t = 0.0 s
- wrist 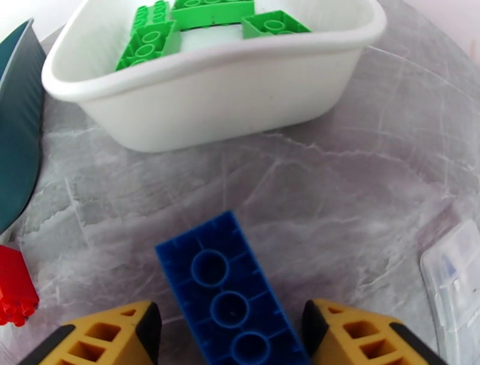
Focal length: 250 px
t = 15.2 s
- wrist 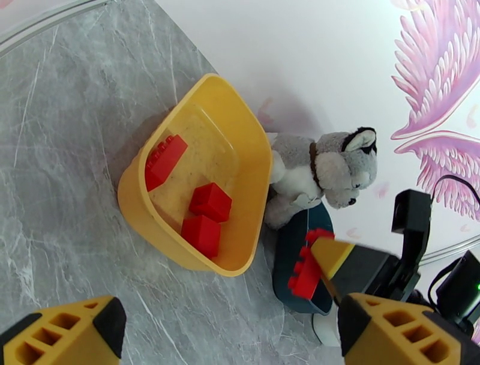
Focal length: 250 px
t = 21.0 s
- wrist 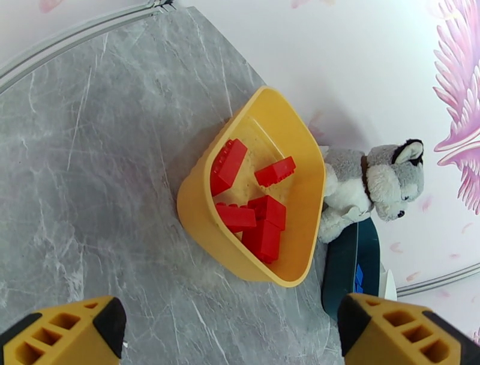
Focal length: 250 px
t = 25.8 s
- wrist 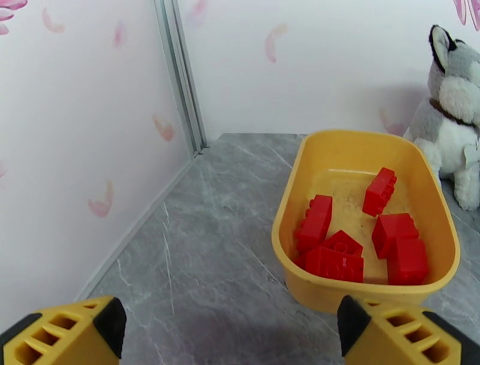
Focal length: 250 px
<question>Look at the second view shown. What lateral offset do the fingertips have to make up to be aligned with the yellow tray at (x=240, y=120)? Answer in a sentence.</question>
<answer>My estimate is 0.011 m to the right.</answer>
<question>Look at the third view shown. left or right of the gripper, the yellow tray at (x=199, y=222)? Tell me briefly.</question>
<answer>Looks like left.</answer>
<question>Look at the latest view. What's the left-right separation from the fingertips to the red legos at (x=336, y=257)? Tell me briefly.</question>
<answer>0.080 m to the right, approximately.</answer>
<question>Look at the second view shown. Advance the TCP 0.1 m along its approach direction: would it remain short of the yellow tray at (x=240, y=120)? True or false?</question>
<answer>True</answer>
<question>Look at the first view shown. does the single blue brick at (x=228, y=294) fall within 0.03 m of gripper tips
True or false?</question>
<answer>True</answer>
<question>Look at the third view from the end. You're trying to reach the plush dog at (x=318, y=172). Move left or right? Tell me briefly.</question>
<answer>Right for the plush dog at (x=318, y=172).</answer>
